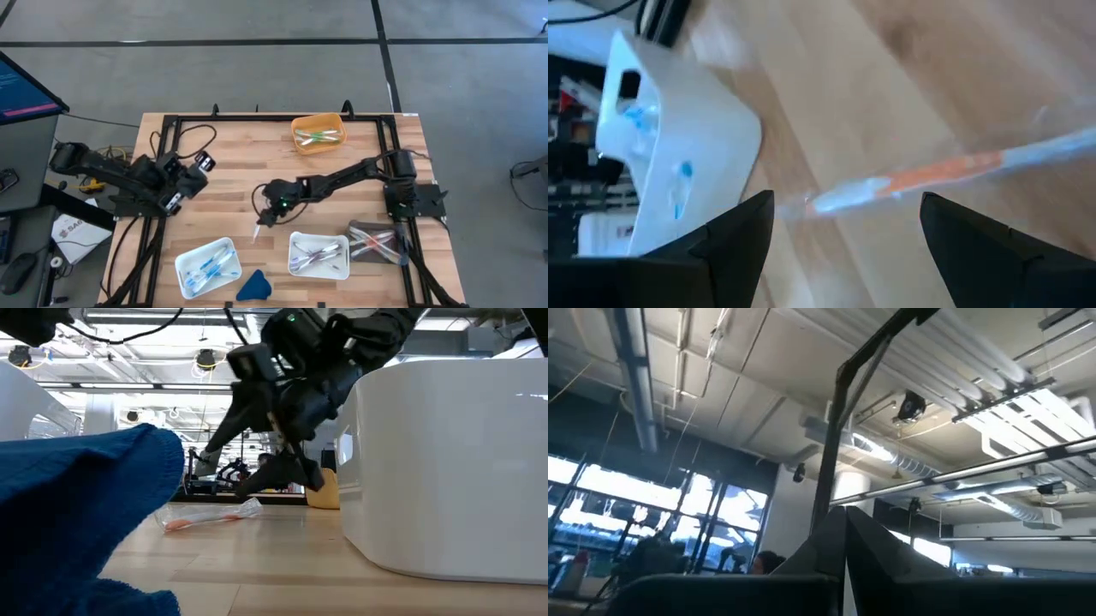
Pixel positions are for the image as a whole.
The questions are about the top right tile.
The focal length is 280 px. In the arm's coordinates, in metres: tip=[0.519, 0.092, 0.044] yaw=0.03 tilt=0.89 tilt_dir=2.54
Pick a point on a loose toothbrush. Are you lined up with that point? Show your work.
Loose toothbrush: at (934, 175)
Spot straight below the gripper: (909, 198)
Offset right in the image: about 0.013 m
Offset up in the image: about 0.012 m
Image right, in the arm's axes = (cos(yaw), sin(yaw)) = (cos(0.03), sin(0.03)) = (1.000, 0.030)
Image up, in the arm's axes = (-sin(yaw), cos(yaw)) = (-0.030, 1.000)
Move = offset right * image right + offset up * image up = 0.013 * (1.000, 0.030) + 0.012 * (-0.030, 1.000) = (0.013, 0.012) m
Goal = tip + move = (0.519, 0.092) + (0.013, 0.012) = (0.532, 0.104) m
Distance to move = sqrt(0.013^2 + 0.012^2) = 0.018 m
Lined up (within 0.02 m)? 0.018 < 0.02, so yes
